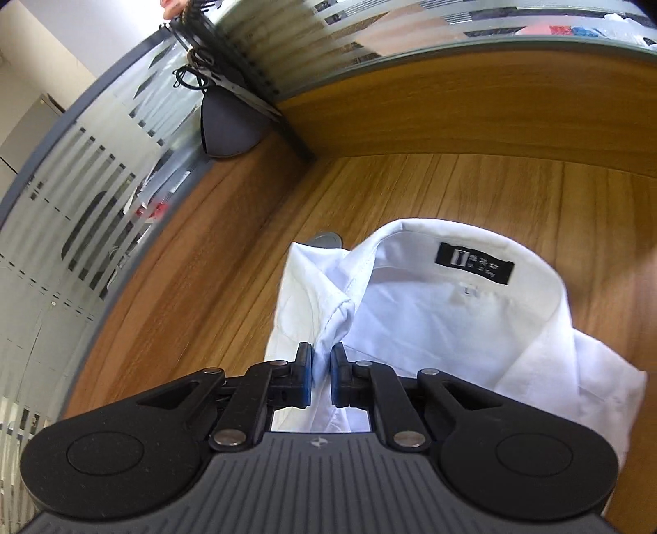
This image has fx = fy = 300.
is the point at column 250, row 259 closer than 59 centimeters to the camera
Yes
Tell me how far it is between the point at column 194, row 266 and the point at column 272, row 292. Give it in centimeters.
12.9 centimeters
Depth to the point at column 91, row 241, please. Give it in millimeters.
322 millimeters
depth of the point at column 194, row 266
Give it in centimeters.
40.1 centimeters
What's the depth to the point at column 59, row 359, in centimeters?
29.8 centimeters
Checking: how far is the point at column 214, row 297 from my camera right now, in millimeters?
423 millimeters
